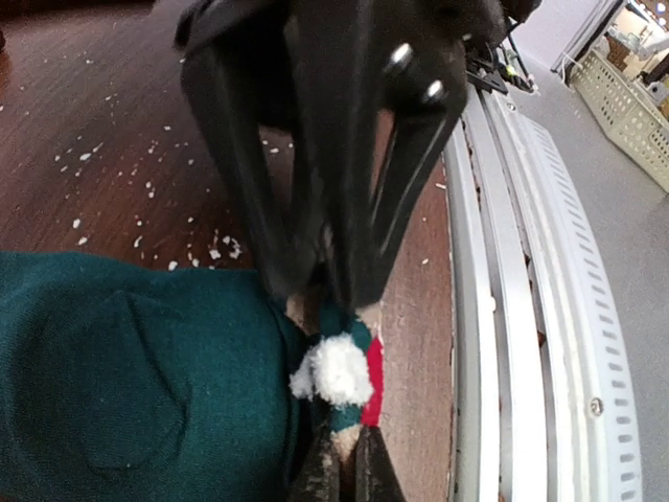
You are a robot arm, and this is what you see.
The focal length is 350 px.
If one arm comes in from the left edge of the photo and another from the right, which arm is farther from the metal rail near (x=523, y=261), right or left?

left

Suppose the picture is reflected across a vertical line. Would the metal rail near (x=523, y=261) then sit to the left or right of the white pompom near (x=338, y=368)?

left

